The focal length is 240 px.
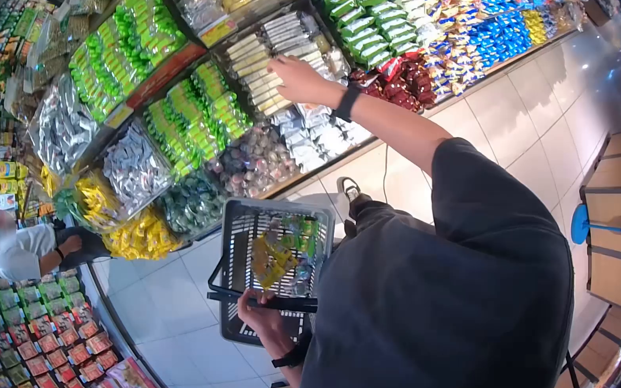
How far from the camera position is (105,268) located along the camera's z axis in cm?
160.6

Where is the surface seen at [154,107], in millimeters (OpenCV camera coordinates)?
(-468, -258, 589)

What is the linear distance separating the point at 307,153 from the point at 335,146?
10.0 cm

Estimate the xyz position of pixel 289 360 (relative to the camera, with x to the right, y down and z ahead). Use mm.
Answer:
(-43, 361, 436)

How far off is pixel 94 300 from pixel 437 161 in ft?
9.305

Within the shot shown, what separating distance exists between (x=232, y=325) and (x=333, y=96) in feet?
2.417

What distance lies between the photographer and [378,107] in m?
0.372

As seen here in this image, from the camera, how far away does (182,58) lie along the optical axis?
497mm

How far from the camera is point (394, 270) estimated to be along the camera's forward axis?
0.276m

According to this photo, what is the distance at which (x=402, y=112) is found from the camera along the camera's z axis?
0.360 metres

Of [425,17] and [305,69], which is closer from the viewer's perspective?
[305,69]

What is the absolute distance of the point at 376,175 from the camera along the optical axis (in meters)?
1.537

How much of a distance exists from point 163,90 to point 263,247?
0.649 metres

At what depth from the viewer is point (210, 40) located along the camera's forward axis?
40.5 cm

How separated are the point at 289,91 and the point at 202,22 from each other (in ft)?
0.803

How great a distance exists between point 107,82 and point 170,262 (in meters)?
1.639

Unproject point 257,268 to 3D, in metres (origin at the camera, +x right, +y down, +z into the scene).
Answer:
(-0.205, 0.292, 0.901)

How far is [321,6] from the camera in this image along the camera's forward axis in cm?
50.5

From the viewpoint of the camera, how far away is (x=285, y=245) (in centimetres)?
89.4
